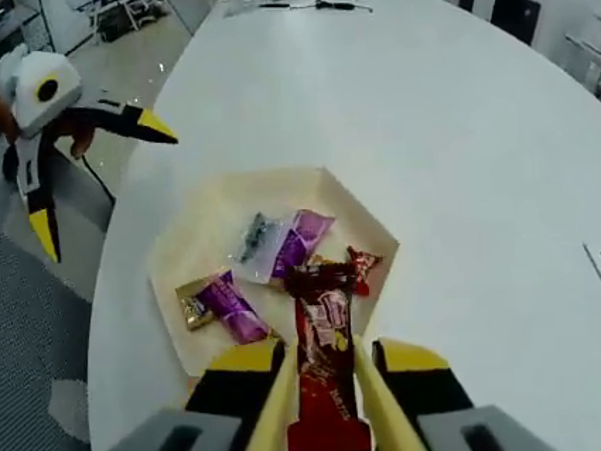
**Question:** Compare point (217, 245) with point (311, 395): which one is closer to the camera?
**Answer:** Point (311, 395).

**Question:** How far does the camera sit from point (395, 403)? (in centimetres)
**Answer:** 6.4 centimeters.

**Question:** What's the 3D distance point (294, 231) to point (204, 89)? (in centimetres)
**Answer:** 38.9 centimeters.

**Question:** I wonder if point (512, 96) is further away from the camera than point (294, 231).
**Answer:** Yes.

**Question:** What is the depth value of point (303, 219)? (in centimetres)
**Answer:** 27.0 centimeters.

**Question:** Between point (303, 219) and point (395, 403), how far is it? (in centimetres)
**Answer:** 21.3 centimeters.

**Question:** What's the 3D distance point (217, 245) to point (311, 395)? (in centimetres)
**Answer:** 19.9 centimeters.

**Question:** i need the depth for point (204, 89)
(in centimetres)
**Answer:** 49.5 centimeters.

